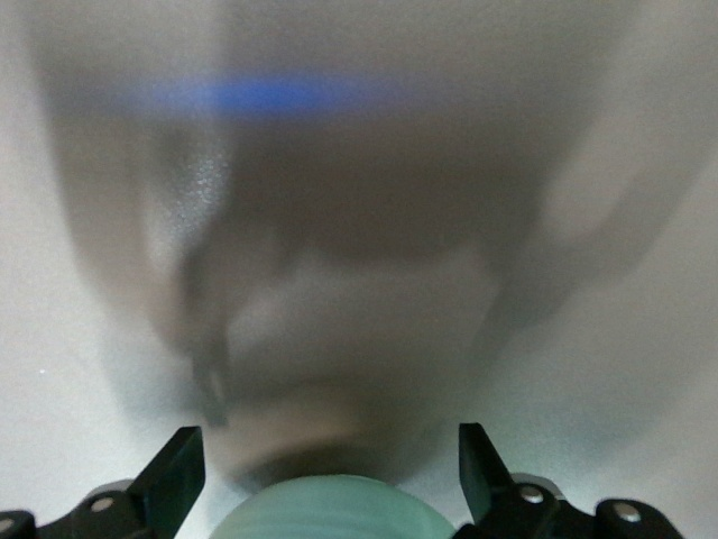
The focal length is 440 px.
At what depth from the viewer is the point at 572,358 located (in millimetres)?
152

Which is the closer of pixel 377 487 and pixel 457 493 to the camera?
pixel 377 487

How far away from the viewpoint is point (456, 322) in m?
0.136

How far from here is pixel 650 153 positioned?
10.4 centimetres

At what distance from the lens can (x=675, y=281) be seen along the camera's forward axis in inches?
5.17

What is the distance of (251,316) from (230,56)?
71 millimetres

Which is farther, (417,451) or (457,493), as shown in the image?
(457,493)

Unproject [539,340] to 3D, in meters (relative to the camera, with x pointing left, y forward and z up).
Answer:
(-0.059, 0.144, -0.023)

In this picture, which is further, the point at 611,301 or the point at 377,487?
the point at 377,487

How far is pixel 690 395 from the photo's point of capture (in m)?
0.170

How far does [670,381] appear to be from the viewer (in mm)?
164

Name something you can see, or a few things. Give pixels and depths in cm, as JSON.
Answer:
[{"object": "green bowl", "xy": [327, 515], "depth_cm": 14.4}]

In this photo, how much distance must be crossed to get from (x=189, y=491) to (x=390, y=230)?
4.08 inches

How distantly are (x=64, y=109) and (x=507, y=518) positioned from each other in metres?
0.127

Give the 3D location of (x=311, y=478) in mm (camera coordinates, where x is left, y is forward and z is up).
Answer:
(19, 164, -79)

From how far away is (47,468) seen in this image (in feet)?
0.572

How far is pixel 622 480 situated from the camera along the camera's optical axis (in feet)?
0.694

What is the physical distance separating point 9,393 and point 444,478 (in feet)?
0.576
